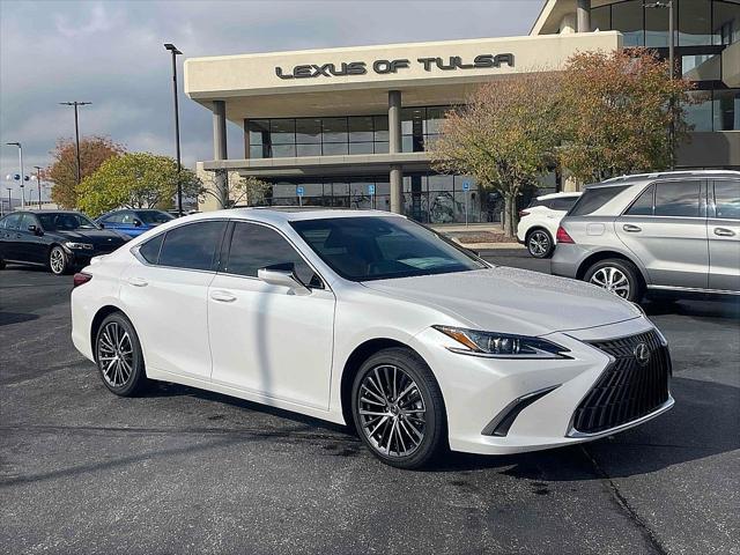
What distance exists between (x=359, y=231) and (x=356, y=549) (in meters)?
2.54

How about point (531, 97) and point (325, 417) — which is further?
point (531, 97)

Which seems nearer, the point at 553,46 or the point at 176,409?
the point at 176,409

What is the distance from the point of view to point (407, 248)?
5512 millimetres

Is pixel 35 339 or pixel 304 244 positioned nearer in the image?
pixel 304 244

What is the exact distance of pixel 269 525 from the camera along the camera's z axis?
3.73 meters

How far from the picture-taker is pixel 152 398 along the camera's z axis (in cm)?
621

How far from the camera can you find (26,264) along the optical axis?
17.9m

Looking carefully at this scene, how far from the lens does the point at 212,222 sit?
5820 mm

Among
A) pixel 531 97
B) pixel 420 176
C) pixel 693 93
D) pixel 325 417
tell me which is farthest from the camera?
pixel 420 176

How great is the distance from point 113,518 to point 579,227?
24.9ft

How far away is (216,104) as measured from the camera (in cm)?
4053

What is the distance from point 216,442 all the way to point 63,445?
41.2 inches

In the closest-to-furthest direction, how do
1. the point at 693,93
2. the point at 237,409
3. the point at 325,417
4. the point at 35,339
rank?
the point at 325,417
the point at 237,409
the point at 35,339
the point at 693,93

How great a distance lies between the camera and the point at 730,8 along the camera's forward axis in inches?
1490

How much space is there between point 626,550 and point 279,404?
94.4 inches

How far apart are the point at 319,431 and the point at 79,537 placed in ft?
6.29

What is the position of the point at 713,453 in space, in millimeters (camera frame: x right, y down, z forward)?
(2152, 1103, 4688)

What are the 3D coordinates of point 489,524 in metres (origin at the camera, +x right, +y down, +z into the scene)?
(0.59, 1.22, 3.71)

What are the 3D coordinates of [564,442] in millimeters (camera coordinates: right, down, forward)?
(1040, 880, 4000)

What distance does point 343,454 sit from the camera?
187 inches

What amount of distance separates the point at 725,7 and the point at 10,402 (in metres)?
40.8

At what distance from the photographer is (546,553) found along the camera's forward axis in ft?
11.1
